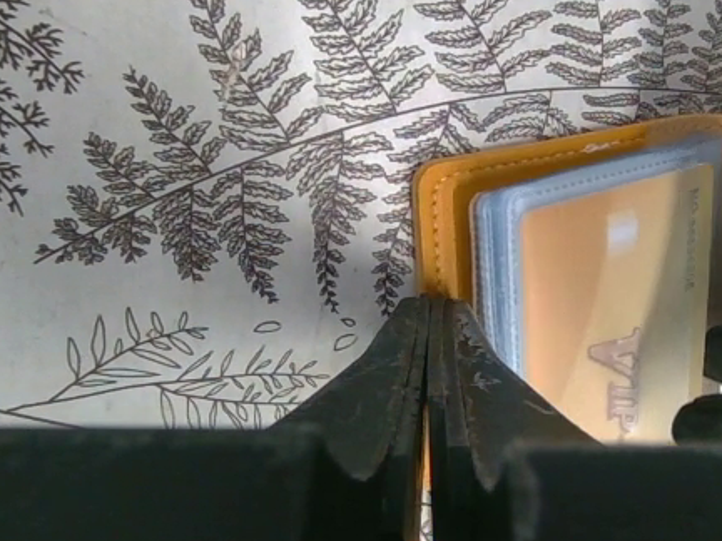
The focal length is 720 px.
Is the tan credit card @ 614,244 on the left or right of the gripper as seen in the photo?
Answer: It's right for the tan credit card @ 614,244.
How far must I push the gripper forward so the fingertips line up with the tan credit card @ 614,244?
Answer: About 0.017 m.
